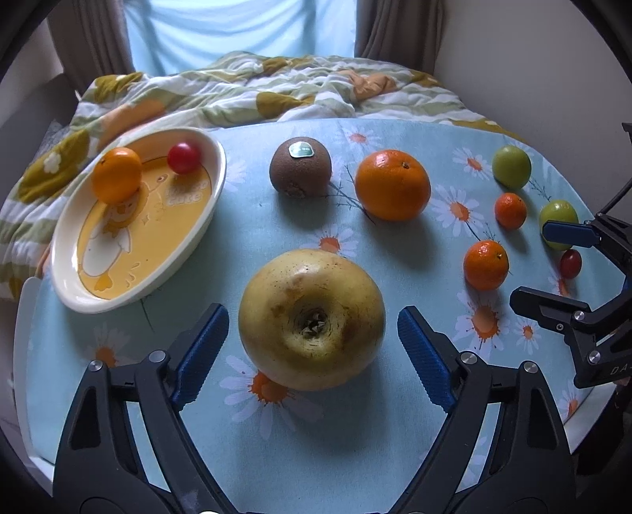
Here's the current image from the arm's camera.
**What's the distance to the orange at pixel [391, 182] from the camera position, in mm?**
Approximately 154 mm.

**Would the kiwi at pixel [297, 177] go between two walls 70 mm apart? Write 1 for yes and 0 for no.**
1

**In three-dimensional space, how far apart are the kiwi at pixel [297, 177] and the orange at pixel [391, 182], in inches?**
Approximately 2.6 in.

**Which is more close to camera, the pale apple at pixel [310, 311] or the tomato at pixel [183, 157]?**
The pale apple.

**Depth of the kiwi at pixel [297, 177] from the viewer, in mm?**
Approximately 173 mm.

